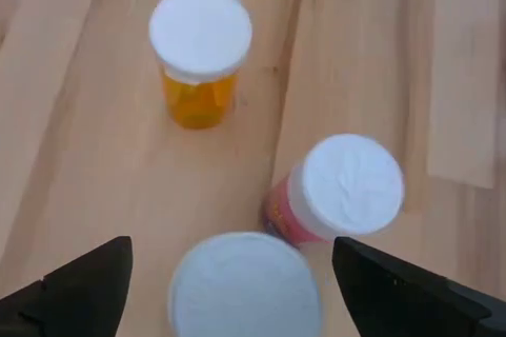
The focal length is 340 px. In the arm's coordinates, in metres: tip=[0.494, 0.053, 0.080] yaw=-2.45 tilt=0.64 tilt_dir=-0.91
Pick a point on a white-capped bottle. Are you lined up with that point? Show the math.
White-capped bottle: pixel (244, 302)
Where the gripper would land if lowered straight down: (238, 249)
Error right in the picture: about -0.001 m
Error up in the picture: about -0.016 m
Picture right, in the arm's axes = (cos(yaw), sin(yaw)) = (cos(-2.45), sin(-2.45)) = (-0.770, -0.638)
Picture up, in the arm's axes = (-sin(yaw), cos(yaw)) = (0.638, -0.770)
Move = error right * picture right + error up * picture up = -0.001 * (-0.770, -0.638) + (-0.016) * (0.638, -0.770) = (-0.009, 0.013) m
Goal = tip + move = (0.494, 0.053) + (-0.009, 0.013) = (0.485, 0.066) m
Length of the move = sqrt((-0.009)^2 + 0.013^2) = 0.016 m
Lined up (within 0.02 m)? 0.016 < 0.02, so yes
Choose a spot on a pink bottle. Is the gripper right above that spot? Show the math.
Pink bottle: pixel (332, 197)
Where the gripper would land if lowered straight down: (238, 249)
Error right in the picture: about 0.034 m
Error up in the picture: about 0.020 m
Picture right, in the arm's axes = (cos(yaw), sin(yaw)) = (cos(-2.45), sin(-2.45)) = (-0.770, -0.638)
Picture up, in the arm's axes = (-sin(yaw), cos(yaw)) = (0.638, -0.770)
Move = error right * picture right + error up * picture up = 0.034 * (-0.770, -0.638) + 0.020 * (0.638, -0.770) = (-0.013, -0.037) m
Goal = tip + move = (0.494, 0.053) + (-0.013, -0.037) = (0.481, 0.016) m
Length of the move = sqrt((-0.013)^2 + (-0.037)^2) = 0.039 m
Lined up (within 0.02 m)? 0.039 >= 0.02, so no
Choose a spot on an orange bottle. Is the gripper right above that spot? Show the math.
Orange bottle: pixel (199, 62)
Where the gripper would land if lowered straight down: (238, 249)
Error right in the picture: about -0.014 m
Error up in the picture: about 0.080 m
Picture right, in the arm's axes = (cos(yaw), sin(yaw)) = (cos(-2.45), sin(-2.45)) = (-0.770, -0.638)
Picture up, in the arm's axes = (-sin(yaw), cos(yaw)) = (0.638, -0.770)
Move = error right * picture right + error up * picture up = -0.014 * (-0.770, -0.638) + 0.080 * (0.638, -0.770) = (0.062, -0.053) m
Goal = tip + move = (0.494, 0.053) + (0.062, -0.053) = (0.556, 0.000) m
Length of the move = sqrt(0.062^2 + (-0.053)^2) = 0.082 m
Lined up (within 0.02 m)? 0.082 >= 0.02, so no
